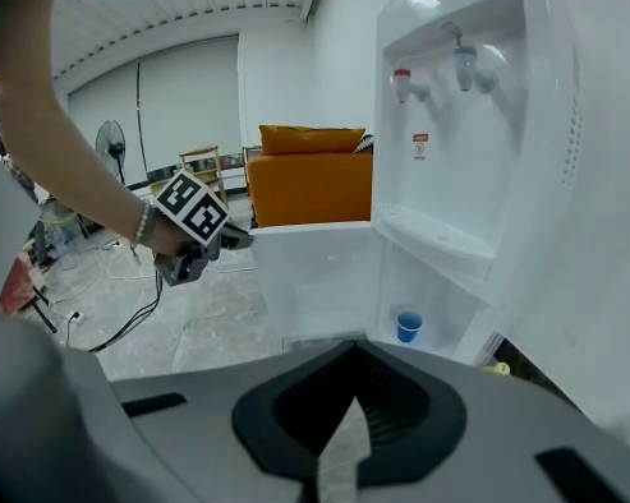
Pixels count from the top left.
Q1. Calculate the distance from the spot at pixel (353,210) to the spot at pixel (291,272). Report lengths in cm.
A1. roughly 71.0 centimeters

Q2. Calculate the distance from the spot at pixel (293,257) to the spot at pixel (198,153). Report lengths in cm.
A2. roughly 160.7 centimeters

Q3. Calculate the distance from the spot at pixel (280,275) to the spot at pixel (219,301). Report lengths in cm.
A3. roughly 48.8 centimeters

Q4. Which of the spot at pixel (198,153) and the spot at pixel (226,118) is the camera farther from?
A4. the spot at pixel (226,118)

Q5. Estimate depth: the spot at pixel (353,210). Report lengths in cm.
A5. roughly 106.4 centimeters

